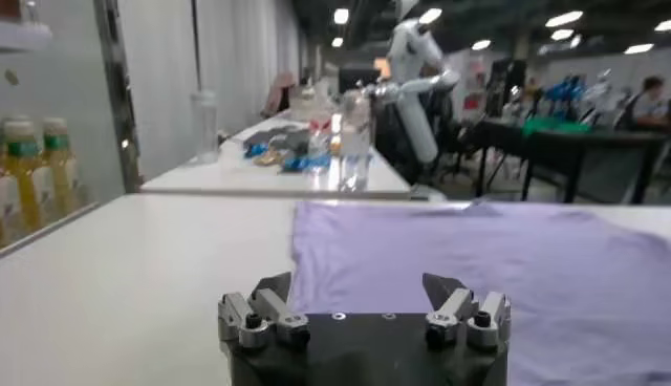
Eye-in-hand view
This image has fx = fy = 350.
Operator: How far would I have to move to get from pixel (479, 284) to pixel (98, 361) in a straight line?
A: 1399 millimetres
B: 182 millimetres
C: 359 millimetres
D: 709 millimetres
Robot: C: 359 millimetres
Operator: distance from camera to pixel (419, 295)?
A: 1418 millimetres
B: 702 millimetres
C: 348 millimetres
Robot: C: 348 millimetres
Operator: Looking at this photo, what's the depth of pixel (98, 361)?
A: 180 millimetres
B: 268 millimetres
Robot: B: 268 millimetres
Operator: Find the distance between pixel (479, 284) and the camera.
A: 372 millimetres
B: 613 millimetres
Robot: A: 372 millimetres
